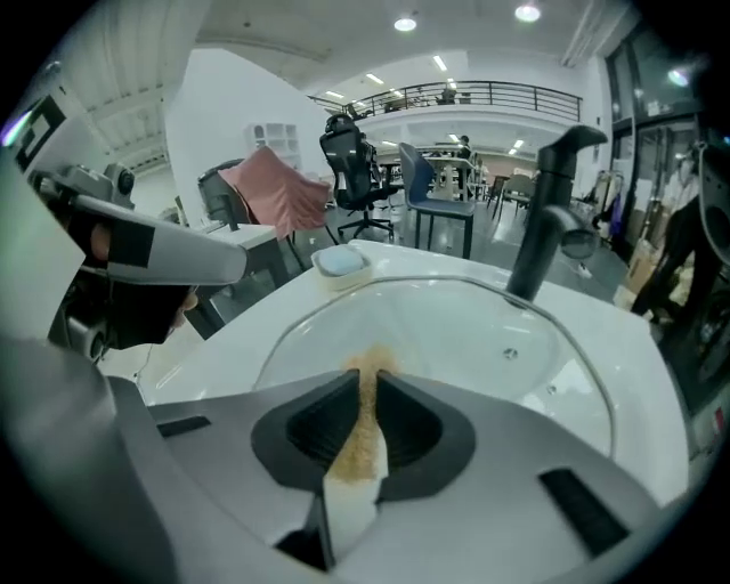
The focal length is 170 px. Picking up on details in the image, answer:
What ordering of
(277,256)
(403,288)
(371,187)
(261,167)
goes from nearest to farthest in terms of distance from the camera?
(403,288)
(277,256)
(261,167)
(371,187)

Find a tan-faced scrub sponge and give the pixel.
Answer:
(363, 439)

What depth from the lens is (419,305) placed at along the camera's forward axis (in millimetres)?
197

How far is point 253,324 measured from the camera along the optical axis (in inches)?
6.95

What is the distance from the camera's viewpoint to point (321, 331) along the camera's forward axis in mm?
170

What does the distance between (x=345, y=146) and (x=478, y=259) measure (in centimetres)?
139.7

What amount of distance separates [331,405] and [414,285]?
0.565ft

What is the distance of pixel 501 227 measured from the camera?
6.139 feet

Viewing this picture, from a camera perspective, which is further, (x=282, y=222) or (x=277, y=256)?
(x=282, y=222)

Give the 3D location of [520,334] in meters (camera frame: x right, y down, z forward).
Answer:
(0.160, 0.048, 0.142)

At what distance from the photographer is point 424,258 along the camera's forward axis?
26.0 centimetres

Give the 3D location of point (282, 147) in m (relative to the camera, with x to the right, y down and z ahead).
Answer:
(-1.535, -2.510, 2.341)

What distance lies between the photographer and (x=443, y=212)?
34.15 inches

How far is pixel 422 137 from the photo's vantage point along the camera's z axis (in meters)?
3.708

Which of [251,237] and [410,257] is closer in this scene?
[410,257]

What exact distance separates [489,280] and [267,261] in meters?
0.622

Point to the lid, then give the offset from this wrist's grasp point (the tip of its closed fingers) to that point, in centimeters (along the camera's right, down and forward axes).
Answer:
(456,332), offset (9.9, -0.7, 5.9)

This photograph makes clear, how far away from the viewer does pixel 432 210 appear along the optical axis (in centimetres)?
89.7

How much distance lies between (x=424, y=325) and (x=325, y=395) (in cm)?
13.4
